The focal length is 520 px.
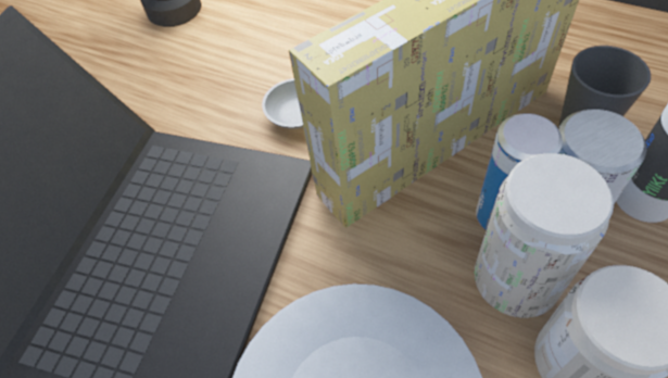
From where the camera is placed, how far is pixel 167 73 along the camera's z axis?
0.708 m

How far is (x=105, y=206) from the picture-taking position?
0.573 meters

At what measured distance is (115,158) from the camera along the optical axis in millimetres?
588

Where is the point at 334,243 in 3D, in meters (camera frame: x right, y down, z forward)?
(0.000, 0.057, 0.538)

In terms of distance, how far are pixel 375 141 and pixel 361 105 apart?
5.7cm

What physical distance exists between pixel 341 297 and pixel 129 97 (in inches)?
16.06

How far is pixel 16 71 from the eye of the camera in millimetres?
515

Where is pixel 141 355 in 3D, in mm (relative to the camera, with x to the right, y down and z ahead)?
(-175, 152, 474)

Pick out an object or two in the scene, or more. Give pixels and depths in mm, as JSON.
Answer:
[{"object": "cup", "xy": [605, 77], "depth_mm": 566}, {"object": "laptop", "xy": [76, 240], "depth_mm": 543}, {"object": "box", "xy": [437, 64], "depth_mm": 445}]

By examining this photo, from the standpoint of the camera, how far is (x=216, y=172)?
58.8cm

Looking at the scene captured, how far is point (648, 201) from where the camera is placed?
0.498 metres

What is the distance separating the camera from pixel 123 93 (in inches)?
27.23

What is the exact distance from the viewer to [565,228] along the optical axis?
0.356 m
